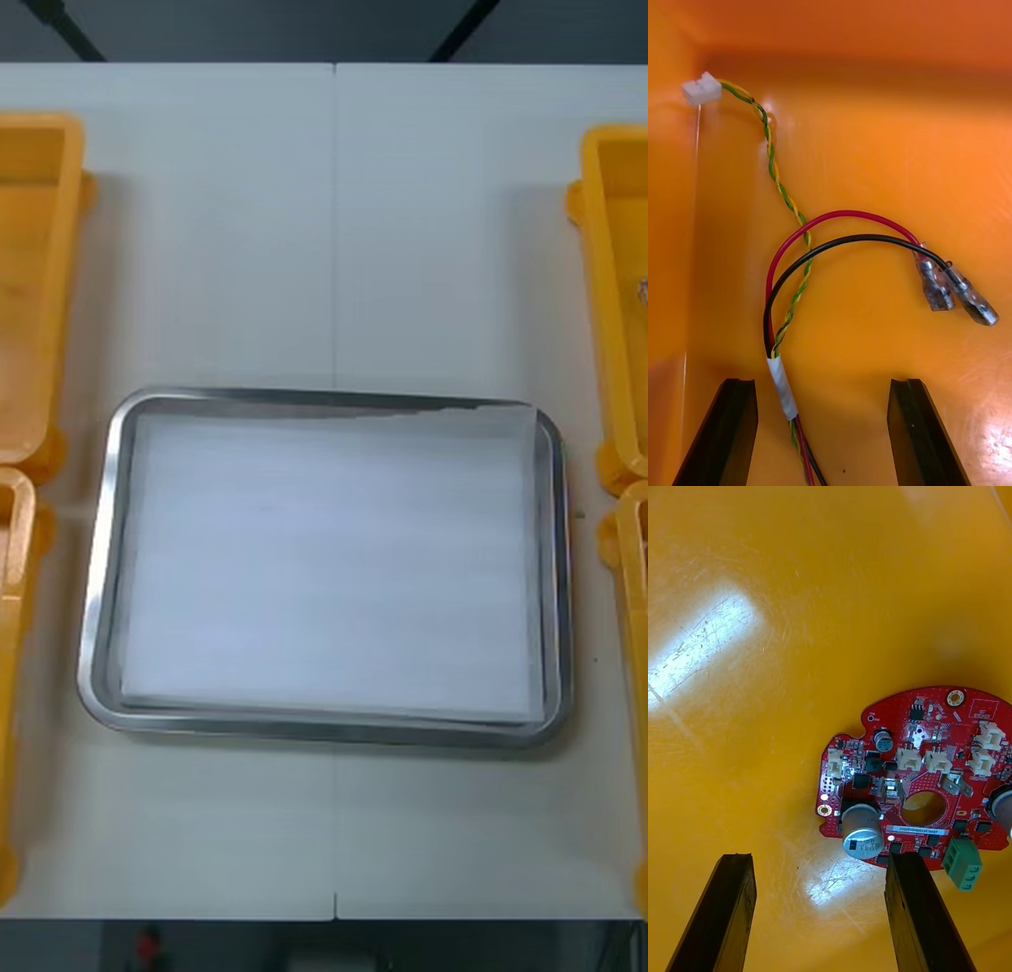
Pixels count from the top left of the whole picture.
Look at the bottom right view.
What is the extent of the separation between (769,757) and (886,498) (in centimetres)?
10.8

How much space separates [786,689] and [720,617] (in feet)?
0.123

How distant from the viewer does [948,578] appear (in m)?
0.111

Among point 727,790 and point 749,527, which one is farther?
point 727,790

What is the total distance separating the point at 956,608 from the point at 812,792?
0.314 ft

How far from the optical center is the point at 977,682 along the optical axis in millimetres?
120

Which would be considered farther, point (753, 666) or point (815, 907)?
point (815, 907)

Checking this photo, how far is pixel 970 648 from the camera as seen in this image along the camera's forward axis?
11.7 cm

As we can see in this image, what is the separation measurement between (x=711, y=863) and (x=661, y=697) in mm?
81

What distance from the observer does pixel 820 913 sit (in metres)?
0.148

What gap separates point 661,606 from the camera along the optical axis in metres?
0.114

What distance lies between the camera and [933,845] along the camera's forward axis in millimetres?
135

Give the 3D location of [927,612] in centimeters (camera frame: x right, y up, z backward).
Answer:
(4.1, 4.2, -11.4)

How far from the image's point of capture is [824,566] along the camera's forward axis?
111 mm

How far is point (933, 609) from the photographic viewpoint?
114 mm

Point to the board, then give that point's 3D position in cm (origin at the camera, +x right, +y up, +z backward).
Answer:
[914, 781], at (3.7, -2.4, -12.1)

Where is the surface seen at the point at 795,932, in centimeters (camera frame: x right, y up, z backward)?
(-1.4, -10.8, -15.1)
